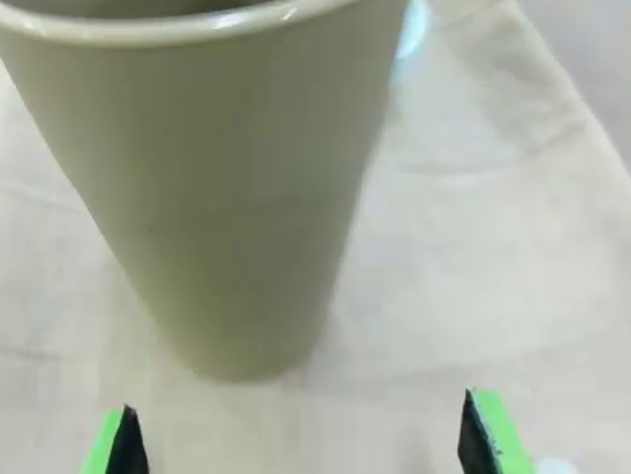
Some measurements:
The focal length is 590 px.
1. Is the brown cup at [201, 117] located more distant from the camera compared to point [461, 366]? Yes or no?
no
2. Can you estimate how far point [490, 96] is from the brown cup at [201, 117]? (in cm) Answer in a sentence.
In the real scene, the brown cup at [201, 117] and point [490, 96] are separated by 24.4 cm, point to point.
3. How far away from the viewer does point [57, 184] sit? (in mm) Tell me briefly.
The depth of point [57, 184] is 253 mm.
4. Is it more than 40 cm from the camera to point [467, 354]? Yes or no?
no
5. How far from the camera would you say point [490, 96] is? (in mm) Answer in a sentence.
From where the picture was taken, point [490, 96] is about 298 mm away.
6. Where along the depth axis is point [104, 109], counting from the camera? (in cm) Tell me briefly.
In camera coordinates, point [104, 109] has a depth of 8.6 cm.
